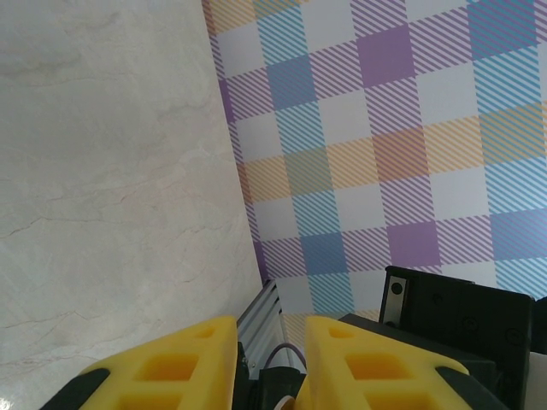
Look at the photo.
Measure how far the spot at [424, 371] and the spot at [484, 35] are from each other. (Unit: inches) approximately 25.8 inches
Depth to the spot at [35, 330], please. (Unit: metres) approximately 0.260 metres
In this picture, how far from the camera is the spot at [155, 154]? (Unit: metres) approximately 0.425 metres
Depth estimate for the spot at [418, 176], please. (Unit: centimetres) approximately 61.6 centimetres
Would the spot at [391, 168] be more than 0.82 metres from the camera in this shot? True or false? false
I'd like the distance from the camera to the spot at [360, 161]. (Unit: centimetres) approximately 64.2 centimetres
